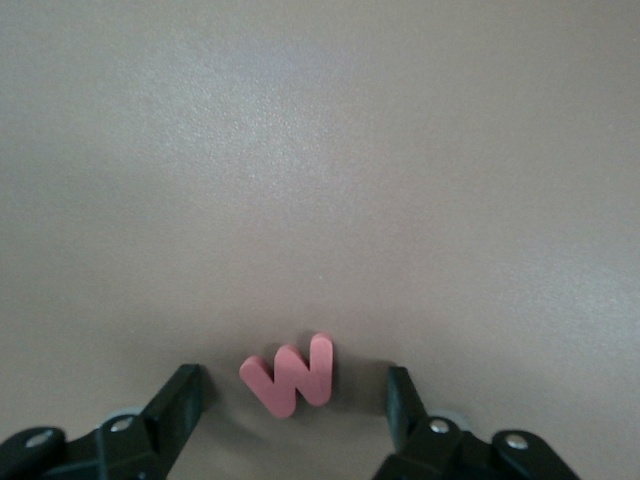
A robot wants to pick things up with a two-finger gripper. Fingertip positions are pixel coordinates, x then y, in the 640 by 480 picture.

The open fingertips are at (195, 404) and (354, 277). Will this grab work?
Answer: No

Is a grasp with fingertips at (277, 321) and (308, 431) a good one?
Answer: Yes

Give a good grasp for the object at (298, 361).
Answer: [[263, 324], [317, 427]]

